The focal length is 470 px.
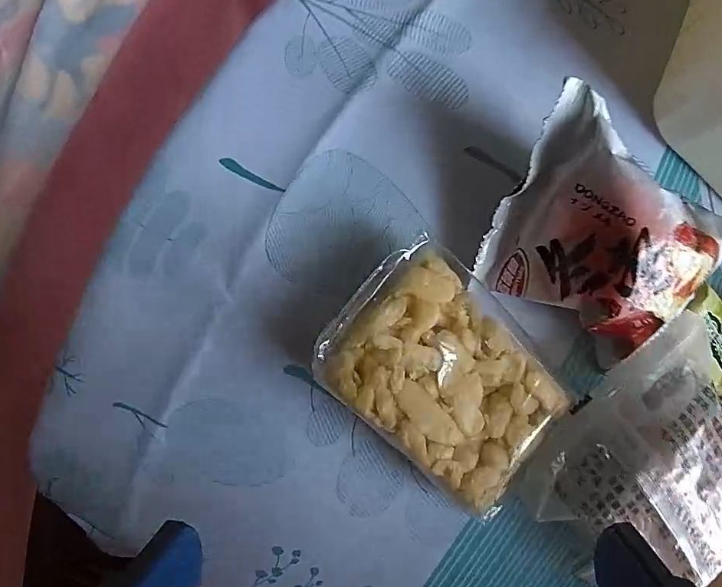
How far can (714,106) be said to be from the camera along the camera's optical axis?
5.94 inches

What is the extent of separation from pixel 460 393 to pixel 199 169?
13.9 cm

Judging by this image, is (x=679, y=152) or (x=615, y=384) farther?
(x=679, y=152)

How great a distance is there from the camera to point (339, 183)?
0.190 m

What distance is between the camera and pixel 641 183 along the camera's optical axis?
0.444ft

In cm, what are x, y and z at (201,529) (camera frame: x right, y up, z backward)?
(-7.1, -9.8, -17.8)

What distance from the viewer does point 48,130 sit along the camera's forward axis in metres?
0.310

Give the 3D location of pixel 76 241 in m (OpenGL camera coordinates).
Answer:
(-0.241, 0.056, -0.350)

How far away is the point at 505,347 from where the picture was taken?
0.164 m

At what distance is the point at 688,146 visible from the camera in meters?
0.186

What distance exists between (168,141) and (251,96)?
0.133ft

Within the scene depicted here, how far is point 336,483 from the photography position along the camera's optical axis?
7.19 inches

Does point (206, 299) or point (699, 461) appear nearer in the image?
point (699, 461)

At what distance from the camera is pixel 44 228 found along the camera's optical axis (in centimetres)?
32.7

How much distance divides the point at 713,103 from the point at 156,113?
406 mm

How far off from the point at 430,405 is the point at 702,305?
0.142 metres

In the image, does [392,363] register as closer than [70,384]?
Yes

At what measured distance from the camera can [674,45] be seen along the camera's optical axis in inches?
8.03

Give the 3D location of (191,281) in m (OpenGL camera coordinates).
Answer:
(-0.069, 0.007, -0.185)

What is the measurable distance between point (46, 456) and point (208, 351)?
100mm

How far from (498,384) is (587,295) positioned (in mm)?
46
